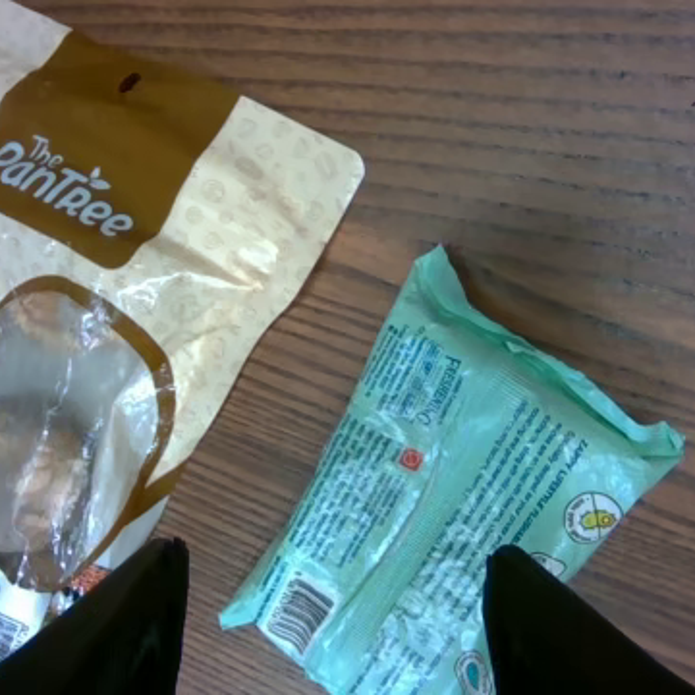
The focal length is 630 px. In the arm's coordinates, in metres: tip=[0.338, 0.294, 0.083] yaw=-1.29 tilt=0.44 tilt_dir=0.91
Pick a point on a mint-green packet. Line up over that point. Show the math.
Mint-green packet: at (489, 454)
Going straight down, the gripper lands at: (410, 463)
Gap right in the image: about 0.019 m
Gap up in the image: about 0.005 m
Image right, in the arm's axes = (cos(yaw), sin(yaw)) = (cos(-1.29), sin(-1.29)) = (0.277, -0.961)
Image up, in the arm's axes = (-sin(yaw), cos(yaw)) = (0.961, 0.277)
Move = gap right * image right + gap up * image up = 0.019 * (0.277, -0.961) + 0.005 * (0.961, 0.277) = (0.010, -0.017) m
New position = tip + move = (0.338, 0.294) + (0.010, -0.017) = (0.348, 0.277) m
Length of the move = sqrt(0.010^2 + (-0.017)^2) = 0.01972 m
Lined up to begin with (within 0.02 m)? 0.01972 < 0.02, so yes
